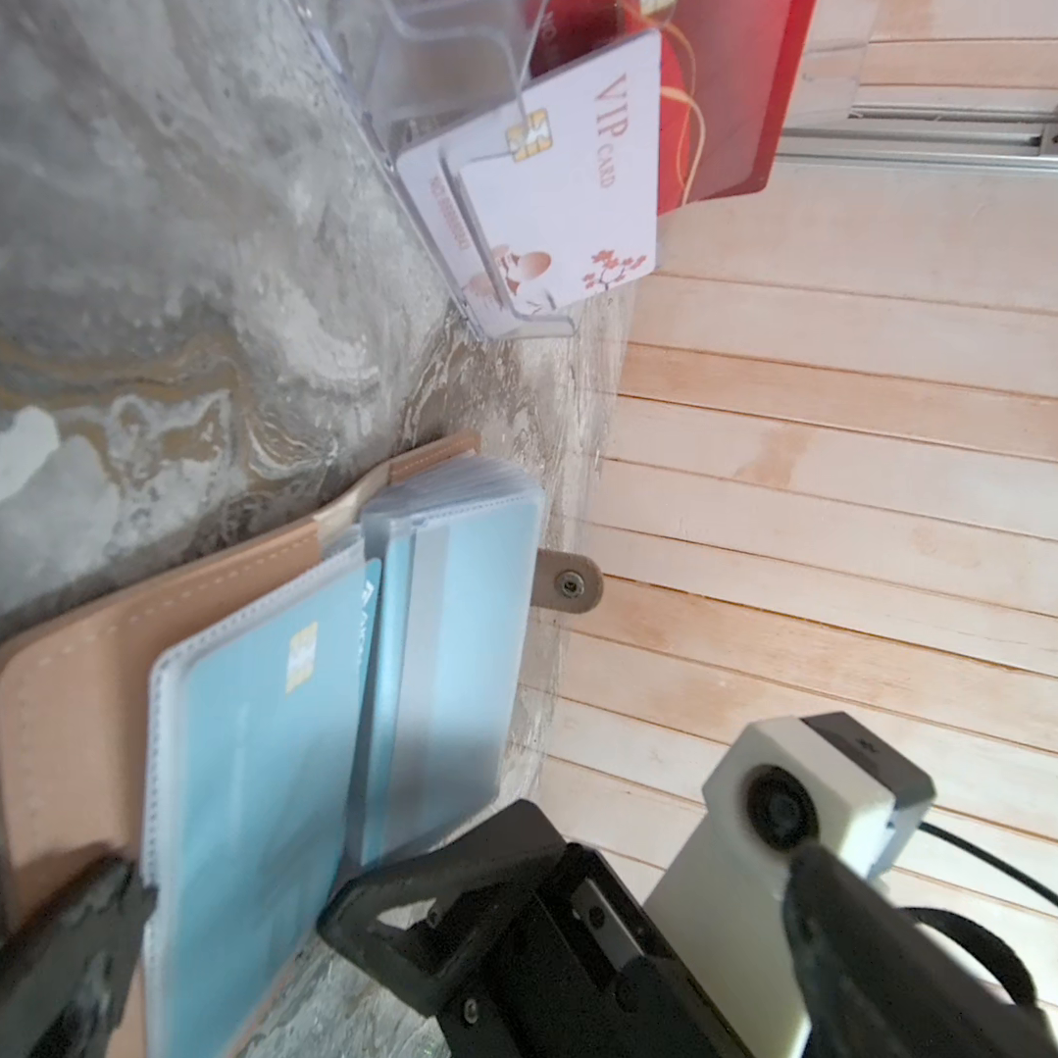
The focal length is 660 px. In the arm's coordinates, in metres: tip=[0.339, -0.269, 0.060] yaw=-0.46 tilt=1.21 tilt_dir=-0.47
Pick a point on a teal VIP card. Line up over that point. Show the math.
Teal VIP card: pixel (247, 766)
Going straight down, the gripper lands at: (210, 803)
Offset right in the image ~ 0.008 m
Offset up in the image ~ -0.001 m
Image right, in the arm's axes = (cos(yaw), sin(yaw)) = (cos(-0.46), sin(-0.46)) = (0.896, -0.444)
Image up, in the arm's axes = (-sin(yaw), cos(yaw)) = (0.444, 0.896)
Move = offset right * image right + offset up * image up = 0.008 * (0.896, -0.444) + (-0.001) * (0.444, 0.896) = (0.007, -0.004) m
Goal = tip + move = (0.339, -0.269) + (0.007, -0.004) = (0.346, -0.273) m
Length of the move = sqrt(0.007**2 + (-0.004)**2) = 0.008 m
Lined up before the move (within 0.02 m)? 0.008 < 0.02, so yes
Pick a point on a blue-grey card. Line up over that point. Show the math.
Blue-grey card: pixel (453, 653)
Going straight down, the gripper lands at: (210, 803)
Offset right in the image ~ 0.069 m
Offset up in the image ~ -0.020 m, ignoring height (the point only appears above the landing spot because of the viewpoint)
Image right, in the arm's axes = (cos(yaw), sin(yaw)) = (cos(-0.46), sin(-0.46)) = (0.896, -0.444)
Image up, in the arm's axes = (-sin(yaw), cos(yaw)) = (0.444, 0.896)
Move = offset right * image right + offset up * image up = 0.069 * (0.896, -0.444) + (-0.020) * (0.444, 0.896) = (0.053, -0.049) m
Goal = tip + move = (0.339, -0.269) + (0.053, -0.049) = (0.392, -0.318) m
Length of the move = sqrt(0.053**2 + (-0.049)**2) = 0.072 m
Lined up before the move (within 0.02 m)? 0.072 >= 0.02, so no
